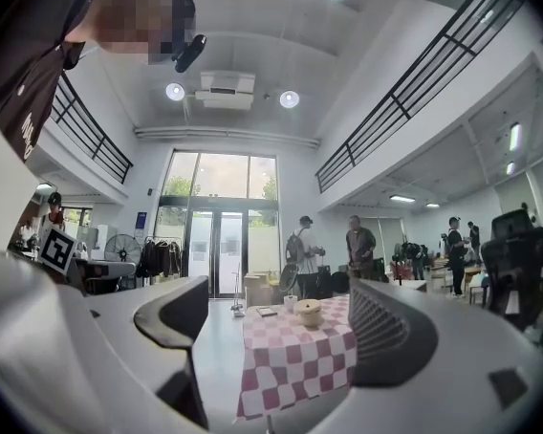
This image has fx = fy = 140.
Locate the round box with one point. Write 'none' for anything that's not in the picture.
(308, 312)
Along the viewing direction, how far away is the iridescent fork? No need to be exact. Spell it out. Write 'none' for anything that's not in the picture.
none
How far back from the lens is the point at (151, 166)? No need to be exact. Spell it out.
Three hundred fifty-three centimetres
